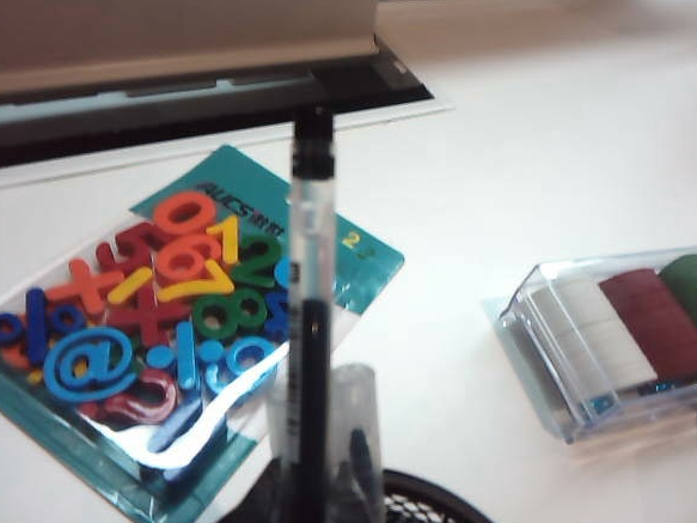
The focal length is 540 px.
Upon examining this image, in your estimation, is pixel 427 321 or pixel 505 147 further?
pixel 505 147

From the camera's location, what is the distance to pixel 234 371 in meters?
0.227

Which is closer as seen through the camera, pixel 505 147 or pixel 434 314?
pixel 434 314

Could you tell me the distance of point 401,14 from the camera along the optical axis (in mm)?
486

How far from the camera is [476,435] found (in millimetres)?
243

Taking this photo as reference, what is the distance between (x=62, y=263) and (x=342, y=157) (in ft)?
0.562

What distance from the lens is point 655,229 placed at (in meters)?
0.364

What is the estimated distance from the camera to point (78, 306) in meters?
0.234

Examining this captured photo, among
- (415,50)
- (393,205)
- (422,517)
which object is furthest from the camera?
(415,50)

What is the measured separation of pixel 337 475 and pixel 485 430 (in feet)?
0.564

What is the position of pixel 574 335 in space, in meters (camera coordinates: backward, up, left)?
(-0.240, -0.033, -0.101)

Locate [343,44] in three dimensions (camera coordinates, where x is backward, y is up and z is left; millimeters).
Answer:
(-436, 173, 4)

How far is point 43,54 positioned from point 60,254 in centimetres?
15.5

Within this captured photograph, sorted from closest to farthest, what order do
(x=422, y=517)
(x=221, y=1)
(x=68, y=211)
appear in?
(x=422, y=517) → (x=68, y=211) → (x=221, y=1)

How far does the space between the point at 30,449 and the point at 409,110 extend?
308 mm

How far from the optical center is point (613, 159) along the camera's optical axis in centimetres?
40.8

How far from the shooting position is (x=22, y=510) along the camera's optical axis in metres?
0.191

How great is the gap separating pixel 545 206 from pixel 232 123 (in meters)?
0.210

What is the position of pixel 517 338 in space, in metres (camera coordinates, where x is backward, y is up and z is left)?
(-0.283, -0.040, -0.088)

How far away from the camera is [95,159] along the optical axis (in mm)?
303

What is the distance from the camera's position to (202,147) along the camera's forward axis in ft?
1.069

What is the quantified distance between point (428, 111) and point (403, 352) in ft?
0.683

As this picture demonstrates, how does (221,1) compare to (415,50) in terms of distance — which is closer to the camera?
(221,1)
